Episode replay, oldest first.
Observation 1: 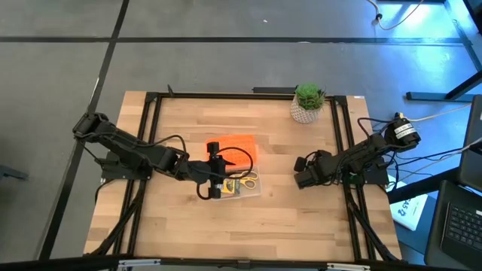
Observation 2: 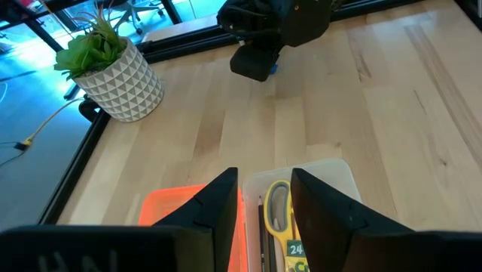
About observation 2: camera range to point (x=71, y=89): 276 centimeters
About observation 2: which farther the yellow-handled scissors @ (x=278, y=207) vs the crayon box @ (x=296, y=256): the yellow-handled scissors
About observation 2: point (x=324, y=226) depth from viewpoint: 7 centimeters
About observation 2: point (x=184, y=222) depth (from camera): 6 centimeters
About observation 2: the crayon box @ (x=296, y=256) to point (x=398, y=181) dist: 16 centimeters
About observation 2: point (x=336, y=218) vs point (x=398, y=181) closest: point (x=336, y=218)
